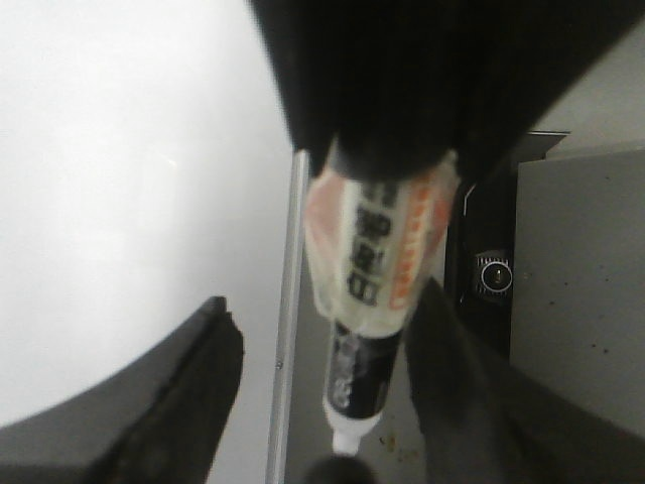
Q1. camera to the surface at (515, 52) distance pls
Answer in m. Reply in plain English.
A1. It's 0.053 metres away.

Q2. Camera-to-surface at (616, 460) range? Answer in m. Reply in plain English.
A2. I'd say 0.063 metres.

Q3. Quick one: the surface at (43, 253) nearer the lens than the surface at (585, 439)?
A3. No.

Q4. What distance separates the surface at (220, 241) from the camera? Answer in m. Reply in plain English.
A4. It's about 0.321 metres away.

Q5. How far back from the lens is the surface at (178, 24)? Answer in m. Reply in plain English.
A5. Somewhere near 0.296 metres.

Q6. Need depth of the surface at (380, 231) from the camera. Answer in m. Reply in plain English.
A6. Roughly 0.076 metres.

